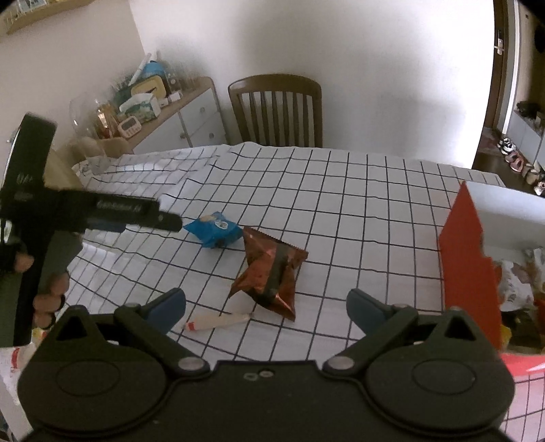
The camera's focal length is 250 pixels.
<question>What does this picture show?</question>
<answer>It shows a few packets on a table with a checked cloth, seen past black gripper parts, with an open red box at the right and a wooden chair behind.</answer>
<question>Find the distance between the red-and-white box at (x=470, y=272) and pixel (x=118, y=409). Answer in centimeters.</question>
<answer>Straight line: 28.2 cm.</answer>
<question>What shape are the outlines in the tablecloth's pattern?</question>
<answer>Squares</answer>
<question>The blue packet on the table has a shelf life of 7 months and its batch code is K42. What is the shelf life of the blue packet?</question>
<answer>7 months</answer>
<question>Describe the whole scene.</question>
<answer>A table covered with a white cloth with a dark grid pattern holds a reddish-brown packet, a small blue packet and a thin, light-coloured item with red on it. A red box with a white inside, holding some packets, stands at the right, and black gripper parts show at the bottom, with a hand and a black device at the left. Behind the table are a wooden chair, a white wall and a counter with various items on it.</answer>
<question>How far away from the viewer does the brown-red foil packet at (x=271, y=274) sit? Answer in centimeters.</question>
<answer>Somewhere near 26.6 cm.</answer>
